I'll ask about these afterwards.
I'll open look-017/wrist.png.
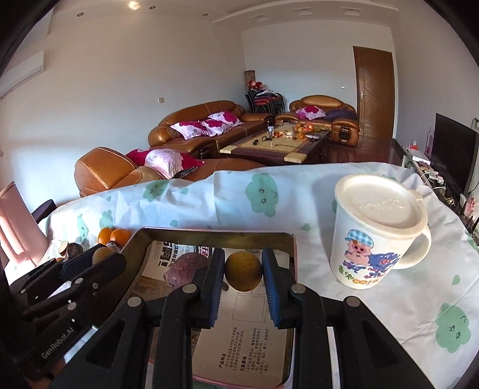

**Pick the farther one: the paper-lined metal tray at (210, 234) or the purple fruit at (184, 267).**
Farther: the paper-lined metal tray

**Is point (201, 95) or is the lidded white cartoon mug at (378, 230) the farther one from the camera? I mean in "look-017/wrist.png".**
Looks like point (201, 95).

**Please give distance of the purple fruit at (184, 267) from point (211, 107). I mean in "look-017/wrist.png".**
approx 3322 mm

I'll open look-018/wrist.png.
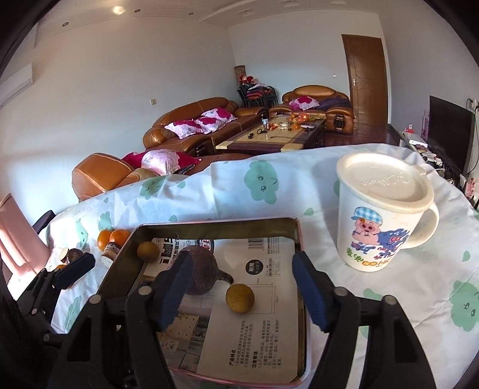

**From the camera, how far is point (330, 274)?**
About 166 mm.

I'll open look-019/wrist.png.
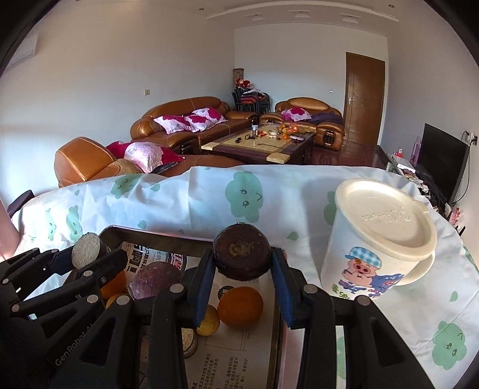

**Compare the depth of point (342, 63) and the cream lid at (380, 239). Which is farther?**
Point (342, 63) sits farther back.

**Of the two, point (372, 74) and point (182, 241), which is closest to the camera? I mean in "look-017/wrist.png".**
That would be point (182, 241).

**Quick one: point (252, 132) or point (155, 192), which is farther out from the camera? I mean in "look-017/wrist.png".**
I'd go with point (252, 132).

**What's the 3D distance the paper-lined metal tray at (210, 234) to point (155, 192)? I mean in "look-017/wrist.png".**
My estimate is 136 mm.

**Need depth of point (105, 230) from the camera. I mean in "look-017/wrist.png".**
It's about 257 mm away.

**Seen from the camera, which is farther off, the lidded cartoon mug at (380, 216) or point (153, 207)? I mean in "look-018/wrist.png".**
I think point (153, 207).

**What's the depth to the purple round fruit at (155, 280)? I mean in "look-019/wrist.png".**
I'd estimate 121 mm.

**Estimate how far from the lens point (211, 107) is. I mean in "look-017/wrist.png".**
2903 mm from the camera.

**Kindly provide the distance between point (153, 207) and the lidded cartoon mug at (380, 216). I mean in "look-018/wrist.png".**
My estimate is 278 mm.

